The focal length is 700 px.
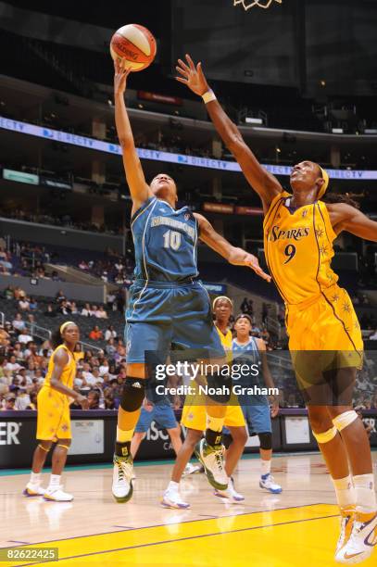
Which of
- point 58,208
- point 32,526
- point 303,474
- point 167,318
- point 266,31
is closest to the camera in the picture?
point 167,318

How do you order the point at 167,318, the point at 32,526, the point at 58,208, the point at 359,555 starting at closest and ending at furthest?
the point at 359,555
the point at 167,318
the point at 32,526
the point at 58,208

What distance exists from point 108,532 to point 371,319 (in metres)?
29.3

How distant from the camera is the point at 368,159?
137ft

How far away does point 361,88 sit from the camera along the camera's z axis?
30.8 meters

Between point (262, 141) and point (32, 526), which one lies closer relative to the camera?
point (32, 526)

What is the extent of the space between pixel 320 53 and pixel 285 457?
19.7 meters

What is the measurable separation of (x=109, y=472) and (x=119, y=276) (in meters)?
19.8

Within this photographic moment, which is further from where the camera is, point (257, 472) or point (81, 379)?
point (81, 379)

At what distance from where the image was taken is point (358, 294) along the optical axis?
36469 millimetres

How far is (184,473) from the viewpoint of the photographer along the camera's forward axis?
12.4 m

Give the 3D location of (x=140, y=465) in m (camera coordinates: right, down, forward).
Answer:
(-0.95, 3.58, 13.70)

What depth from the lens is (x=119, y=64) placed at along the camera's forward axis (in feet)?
18.0

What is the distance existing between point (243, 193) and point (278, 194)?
1430 inches

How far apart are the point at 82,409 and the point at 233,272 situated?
2483 cm

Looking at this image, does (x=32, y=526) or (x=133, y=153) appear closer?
(x=133, y=153)

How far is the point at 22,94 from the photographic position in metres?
32.4

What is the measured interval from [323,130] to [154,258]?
3694cm

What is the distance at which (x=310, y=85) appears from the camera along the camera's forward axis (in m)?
31.5

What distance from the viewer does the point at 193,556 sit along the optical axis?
5.09m

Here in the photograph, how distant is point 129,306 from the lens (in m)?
5.36

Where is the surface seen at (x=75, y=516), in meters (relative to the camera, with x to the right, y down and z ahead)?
(-1.19, 2.45, 7.33)

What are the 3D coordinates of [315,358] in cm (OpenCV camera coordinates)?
(88, 51, 480)
